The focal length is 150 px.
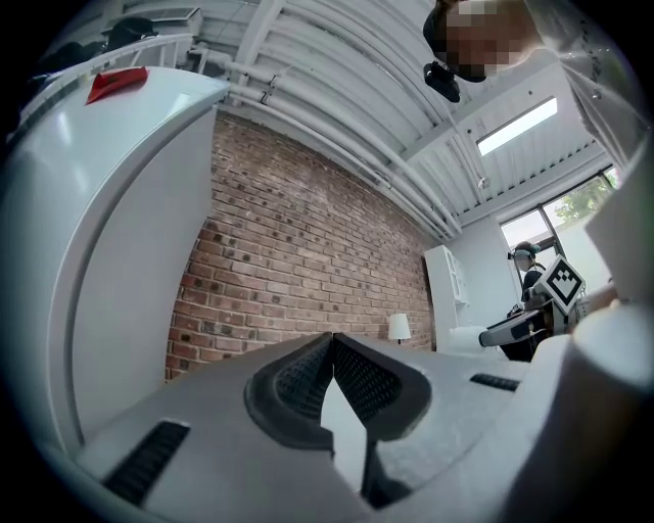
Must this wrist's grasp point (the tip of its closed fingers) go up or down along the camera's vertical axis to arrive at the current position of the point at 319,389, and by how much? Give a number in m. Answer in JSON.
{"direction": "down", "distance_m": 0.030}

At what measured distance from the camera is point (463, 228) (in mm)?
2362

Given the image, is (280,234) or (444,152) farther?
(444,152)

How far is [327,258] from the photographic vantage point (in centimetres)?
98.0

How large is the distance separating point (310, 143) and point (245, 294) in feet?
4.729

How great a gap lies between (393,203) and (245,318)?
6.657ft

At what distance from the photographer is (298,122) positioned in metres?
1.010

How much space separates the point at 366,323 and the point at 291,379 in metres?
1.041

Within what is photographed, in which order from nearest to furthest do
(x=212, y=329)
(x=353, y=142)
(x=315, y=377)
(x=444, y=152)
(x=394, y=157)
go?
(x=315, y=377) < (x=212, y=329) < (x=353, y=142) < (x=394, y=157) < (x=444, y=152)

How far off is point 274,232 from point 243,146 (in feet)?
2.383

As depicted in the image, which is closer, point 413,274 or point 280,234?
point 280,234

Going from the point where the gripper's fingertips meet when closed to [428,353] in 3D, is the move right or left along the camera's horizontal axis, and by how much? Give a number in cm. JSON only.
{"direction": "right", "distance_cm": 4.1}

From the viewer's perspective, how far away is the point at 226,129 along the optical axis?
0.829 m

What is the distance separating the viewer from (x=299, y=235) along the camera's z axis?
0.919 meters

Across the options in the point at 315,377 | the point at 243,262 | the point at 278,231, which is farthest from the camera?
the point at 278,231

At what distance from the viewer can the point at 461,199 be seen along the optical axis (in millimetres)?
2127

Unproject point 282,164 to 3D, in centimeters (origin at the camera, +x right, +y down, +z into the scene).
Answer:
(-35.3, -70.5, 102.6)

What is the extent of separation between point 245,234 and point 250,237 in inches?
1.21

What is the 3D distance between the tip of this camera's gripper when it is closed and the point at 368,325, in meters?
1.005

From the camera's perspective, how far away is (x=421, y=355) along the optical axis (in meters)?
0.061

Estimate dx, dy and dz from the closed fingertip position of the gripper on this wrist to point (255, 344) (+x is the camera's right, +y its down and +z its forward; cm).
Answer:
(-33.8, 33.2, 49.1)

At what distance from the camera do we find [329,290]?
913mm

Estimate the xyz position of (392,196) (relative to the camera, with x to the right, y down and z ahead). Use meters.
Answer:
(0.820, -0.810, 1.843)

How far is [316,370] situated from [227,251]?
2.489 ft

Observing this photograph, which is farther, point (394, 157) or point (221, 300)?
point (394, 157)

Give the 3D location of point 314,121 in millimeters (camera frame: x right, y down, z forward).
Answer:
(-126, -1125, 1006)

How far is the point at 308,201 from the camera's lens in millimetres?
1045
